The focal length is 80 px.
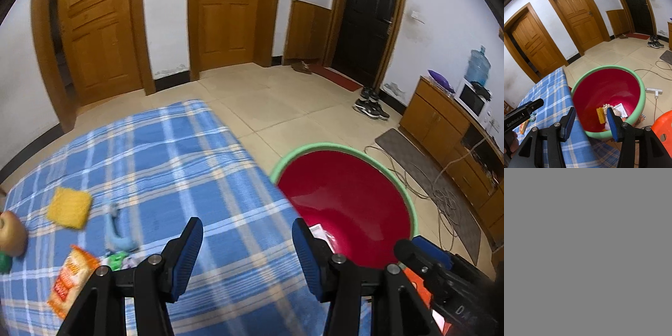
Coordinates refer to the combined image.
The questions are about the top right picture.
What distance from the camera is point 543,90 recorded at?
0.351 meters

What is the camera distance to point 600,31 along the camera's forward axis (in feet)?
6.284

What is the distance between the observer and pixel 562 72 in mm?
389

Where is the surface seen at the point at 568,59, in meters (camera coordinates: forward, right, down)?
(1.808, -0.477, -0.582)

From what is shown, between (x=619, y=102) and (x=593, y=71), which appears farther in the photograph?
(x=619, y=102)

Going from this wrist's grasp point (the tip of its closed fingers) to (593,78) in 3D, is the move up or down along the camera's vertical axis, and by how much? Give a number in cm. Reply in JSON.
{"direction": "up", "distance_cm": 6.4}

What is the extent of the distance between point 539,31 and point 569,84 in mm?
1500

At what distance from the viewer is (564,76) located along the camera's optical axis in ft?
1.168

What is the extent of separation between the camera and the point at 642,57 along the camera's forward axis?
100.2 cm

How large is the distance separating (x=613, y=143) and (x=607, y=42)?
217.4 centimetres

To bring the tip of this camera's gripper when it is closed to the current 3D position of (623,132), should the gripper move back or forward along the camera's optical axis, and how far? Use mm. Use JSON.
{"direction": "back", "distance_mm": 64}

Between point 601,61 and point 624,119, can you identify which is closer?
point 624,119

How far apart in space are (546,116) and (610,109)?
221 mm

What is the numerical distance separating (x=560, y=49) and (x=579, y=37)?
1.996 ft

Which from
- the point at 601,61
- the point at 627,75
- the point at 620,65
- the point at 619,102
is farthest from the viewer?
the point at 601,61

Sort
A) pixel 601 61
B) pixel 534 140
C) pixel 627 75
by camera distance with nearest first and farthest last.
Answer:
1. pixel 534 140
2. pixel 627 75
3. pixel 601 61

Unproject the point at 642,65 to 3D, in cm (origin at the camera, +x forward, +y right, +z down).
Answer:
(89.4, 74.9, -26.5)

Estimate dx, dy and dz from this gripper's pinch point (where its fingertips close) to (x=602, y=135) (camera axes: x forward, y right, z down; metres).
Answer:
(0.010, 0.021, 0.061)

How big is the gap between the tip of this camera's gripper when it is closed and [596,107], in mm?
284

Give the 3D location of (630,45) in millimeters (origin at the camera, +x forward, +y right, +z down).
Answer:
(1397, 902, -853)

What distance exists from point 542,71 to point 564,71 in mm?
842

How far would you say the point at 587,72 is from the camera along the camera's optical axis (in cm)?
30.9

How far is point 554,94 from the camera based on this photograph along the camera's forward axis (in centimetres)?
28.8

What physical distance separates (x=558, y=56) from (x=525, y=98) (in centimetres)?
153.8

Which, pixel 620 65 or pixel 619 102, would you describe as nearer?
pixel 619 102

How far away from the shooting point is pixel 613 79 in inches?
12.14

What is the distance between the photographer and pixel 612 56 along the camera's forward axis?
4.420ft
